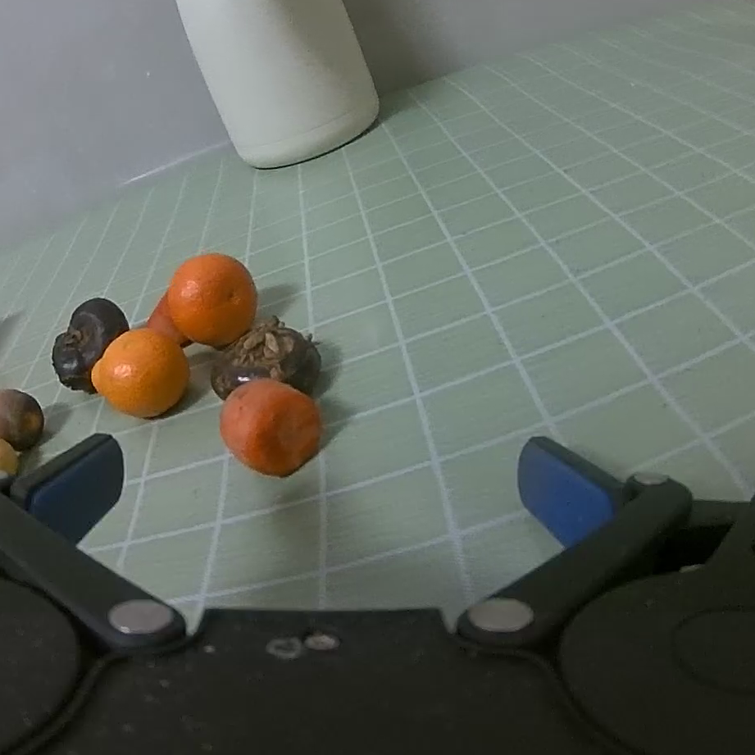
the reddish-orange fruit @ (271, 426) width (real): 0.036 meters
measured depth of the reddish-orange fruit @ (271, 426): 0.193 meters
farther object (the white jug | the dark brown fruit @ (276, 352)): the white jug
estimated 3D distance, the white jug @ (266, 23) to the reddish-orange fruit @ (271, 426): 0.333 meters
